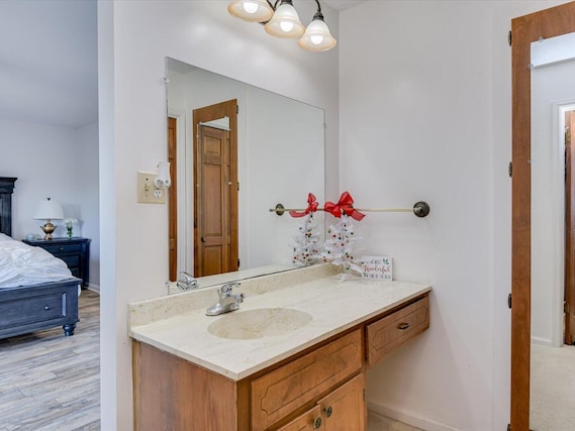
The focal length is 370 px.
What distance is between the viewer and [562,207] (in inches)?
64.9

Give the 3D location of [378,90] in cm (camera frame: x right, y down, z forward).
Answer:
(54, -75, 225)

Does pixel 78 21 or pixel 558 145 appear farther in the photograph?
pixel 78 21

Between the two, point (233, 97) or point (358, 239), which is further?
point (358, 239)

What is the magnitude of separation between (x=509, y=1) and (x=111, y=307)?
2.20 metres

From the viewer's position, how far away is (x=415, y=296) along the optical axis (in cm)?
190

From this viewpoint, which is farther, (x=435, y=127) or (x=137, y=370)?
(x=435, y=127)

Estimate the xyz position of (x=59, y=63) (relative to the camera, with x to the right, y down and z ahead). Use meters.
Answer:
(-1.96, -1.31, 3.18)

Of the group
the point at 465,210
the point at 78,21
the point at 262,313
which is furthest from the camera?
the point at 78,21

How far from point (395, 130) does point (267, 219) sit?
2.98 feet

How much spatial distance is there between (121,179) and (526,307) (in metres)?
1.80

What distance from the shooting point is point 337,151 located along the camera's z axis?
2411 mm

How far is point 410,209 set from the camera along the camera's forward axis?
6.94 feet

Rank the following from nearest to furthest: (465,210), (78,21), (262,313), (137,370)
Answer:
(137,370) < (262,313) < (465,210) < (78,21)

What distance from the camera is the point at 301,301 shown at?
1686mm

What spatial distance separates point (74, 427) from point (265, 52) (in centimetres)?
233

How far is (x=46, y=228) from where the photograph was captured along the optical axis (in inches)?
205

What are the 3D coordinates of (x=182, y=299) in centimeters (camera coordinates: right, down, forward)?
(-41, 33, 146)

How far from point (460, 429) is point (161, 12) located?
7.87ft

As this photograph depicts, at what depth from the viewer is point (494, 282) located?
6.06 feet

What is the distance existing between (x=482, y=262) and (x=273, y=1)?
1656 mm

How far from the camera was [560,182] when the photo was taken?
5.42 feet

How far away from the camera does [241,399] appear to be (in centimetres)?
97
